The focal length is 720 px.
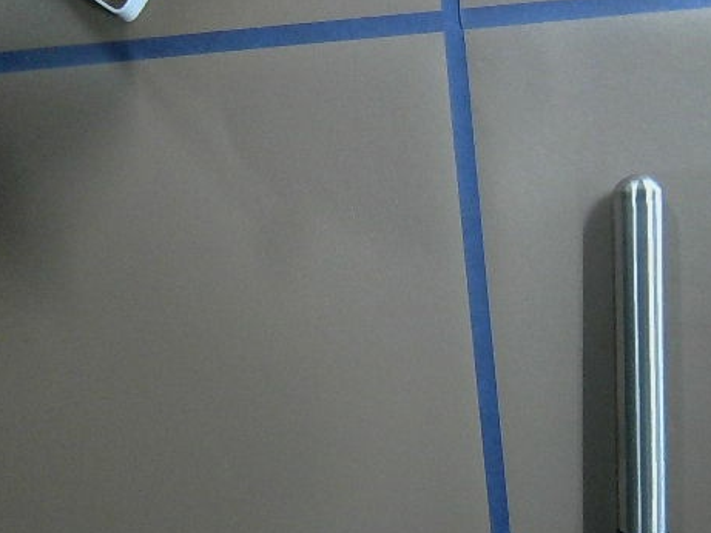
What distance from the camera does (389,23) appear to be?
13.79 inches

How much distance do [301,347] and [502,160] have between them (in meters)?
0.13

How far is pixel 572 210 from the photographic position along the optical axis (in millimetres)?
349

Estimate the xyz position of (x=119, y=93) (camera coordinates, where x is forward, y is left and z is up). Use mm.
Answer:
(355, 111, 82)

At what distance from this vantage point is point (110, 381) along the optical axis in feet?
1.18

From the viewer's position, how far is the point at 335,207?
1.159 ft

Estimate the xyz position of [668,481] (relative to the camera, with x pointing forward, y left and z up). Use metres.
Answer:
(0.350, -0.160, -0.110)

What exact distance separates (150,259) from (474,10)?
0.646 ft

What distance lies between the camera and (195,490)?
1.178ft

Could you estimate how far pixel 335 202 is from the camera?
35.3 cm

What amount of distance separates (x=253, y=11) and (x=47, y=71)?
10.2cm

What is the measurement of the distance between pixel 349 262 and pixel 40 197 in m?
0.15

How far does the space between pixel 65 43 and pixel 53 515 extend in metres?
0.23

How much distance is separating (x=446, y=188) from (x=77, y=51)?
0.609 feet

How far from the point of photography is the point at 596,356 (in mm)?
350

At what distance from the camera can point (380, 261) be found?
0.35 meters

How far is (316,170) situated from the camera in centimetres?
35.3

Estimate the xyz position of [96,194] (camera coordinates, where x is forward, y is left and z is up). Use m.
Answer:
(0.357, 0.124, 0.034)
